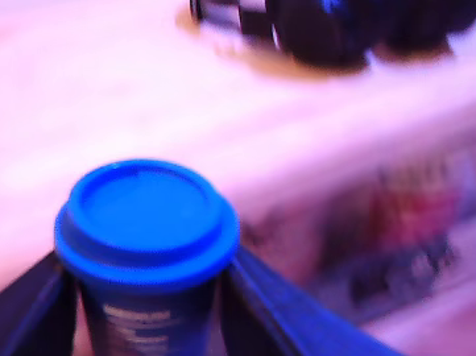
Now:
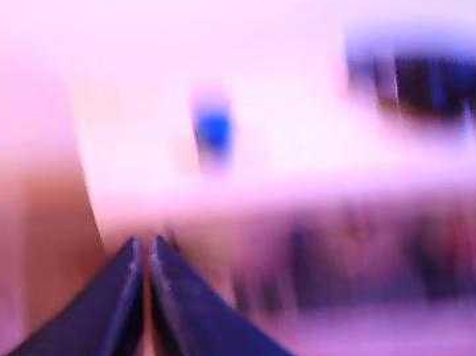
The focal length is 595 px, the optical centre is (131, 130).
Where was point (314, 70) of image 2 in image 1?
[146, 13]
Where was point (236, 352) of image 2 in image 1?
on the gripper
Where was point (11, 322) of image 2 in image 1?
out of view
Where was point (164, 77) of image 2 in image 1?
out of view
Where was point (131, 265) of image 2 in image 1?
on the gripper
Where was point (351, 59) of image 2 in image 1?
out of view
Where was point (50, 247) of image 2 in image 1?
out of view
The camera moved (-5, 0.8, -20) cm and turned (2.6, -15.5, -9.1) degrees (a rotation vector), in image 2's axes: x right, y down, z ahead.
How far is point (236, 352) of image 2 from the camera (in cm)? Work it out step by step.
Same point in image 1: it moves with the camera, so can't triangulate
Depth by eye ≈ 8.3 cm
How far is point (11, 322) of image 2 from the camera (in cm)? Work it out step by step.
Same point in image 1: out of view, so can't triangulate
Depth by eye ≈ 52.2 cm
